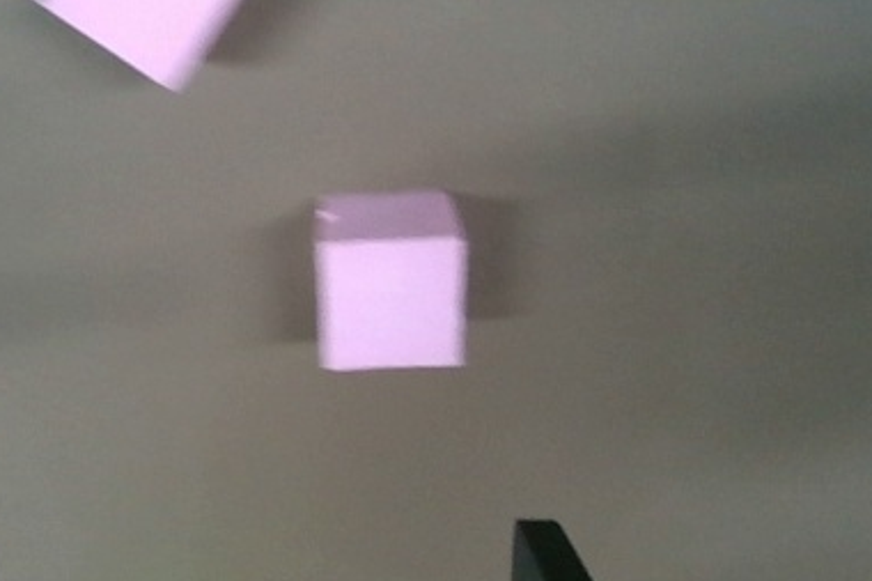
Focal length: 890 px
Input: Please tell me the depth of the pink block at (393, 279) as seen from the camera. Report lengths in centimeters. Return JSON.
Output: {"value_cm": 37.7}
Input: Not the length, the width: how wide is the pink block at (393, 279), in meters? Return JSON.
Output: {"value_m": 0.064}
